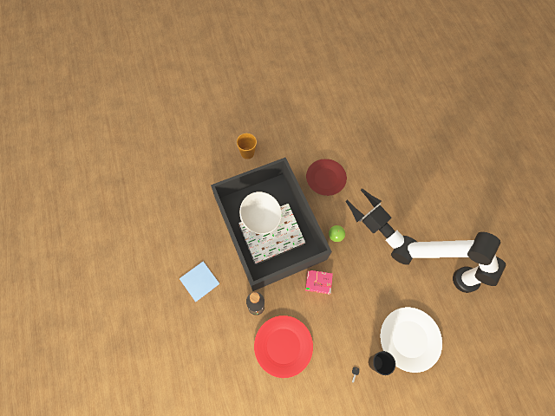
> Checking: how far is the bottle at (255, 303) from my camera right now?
1.23 m
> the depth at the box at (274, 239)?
1.44 m
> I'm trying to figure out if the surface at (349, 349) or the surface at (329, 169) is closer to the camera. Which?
the surface at (349, 349)
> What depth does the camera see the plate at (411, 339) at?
1.39 m
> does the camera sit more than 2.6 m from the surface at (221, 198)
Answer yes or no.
no
